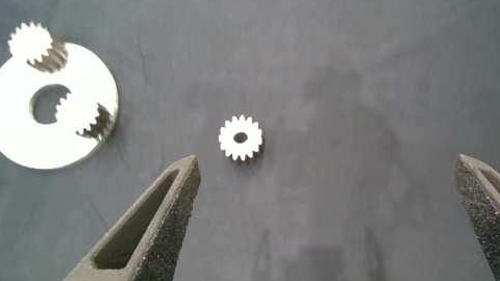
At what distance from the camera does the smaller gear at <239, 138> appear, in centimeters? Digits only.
33.5

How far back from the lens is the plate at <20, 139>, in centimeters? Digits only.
35.2

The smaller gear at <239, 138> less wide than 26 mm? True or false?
false

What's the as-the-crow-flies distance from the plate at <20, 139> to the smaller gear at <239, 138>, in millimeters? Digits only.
234

